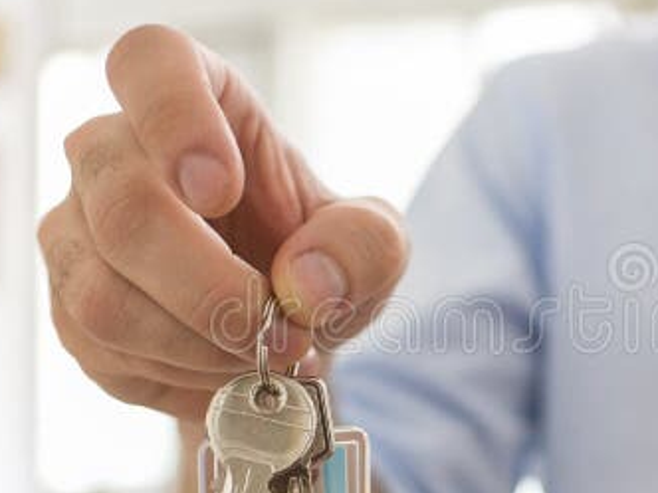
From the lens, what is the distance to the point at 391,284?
21 cm

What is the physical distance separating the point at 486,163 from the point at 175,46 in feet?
1.15

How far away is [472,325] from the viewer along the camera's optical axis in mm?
525

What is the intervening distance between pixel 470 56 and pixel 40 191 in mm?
220

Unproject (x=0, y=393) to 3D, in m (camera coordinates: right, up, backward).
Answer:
(-0.47, -0.21, -2.06)

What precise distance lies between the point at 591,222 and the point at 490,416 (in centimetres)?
9

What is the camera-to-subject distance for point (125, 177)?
0.21 metres

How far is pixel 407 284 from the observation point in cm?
44

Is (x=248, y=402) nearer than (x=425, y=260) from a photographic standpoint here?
Yes

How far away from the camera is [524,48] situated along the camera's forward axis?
0.59m

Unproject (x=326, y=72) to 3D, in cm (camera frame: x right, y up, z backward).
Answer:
(0, 5, -42)

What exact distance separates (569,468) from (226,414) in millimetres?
369

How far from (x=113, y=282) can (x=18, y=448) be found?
1.81 m

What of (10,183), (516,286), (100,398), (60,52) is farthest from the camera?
(10,183)

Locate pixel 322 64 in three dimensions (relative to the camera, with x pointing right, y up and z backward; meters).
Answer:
(0.00, 0.06, -0.42)

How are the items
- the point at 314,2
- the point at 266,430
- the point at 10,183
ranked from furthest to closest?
the point at 10,183, the point at 314,2, the point at 266,430

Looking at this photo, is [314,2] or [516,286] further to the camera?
[516,286]

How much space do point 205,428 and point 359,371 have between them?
0.27m

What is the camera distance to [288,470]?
21 cm

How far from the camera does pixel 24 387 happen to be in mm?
1989

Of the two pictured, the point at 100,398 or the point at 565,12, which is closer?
the point at 100,398

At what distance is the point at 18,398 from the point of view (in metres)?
2.03

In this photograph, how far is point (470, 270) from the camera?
505mm
